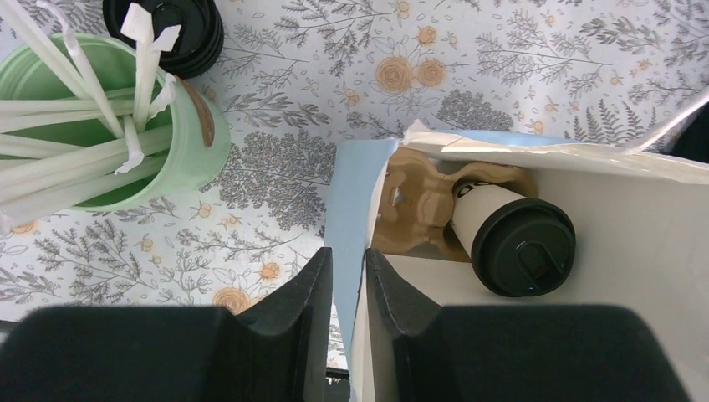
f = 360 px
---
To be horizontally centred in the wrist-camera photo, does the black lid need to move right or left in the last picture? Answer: Left
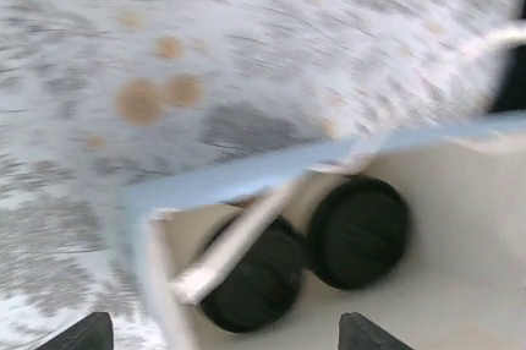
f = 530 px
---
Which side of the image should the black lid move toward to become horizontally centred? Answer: Left
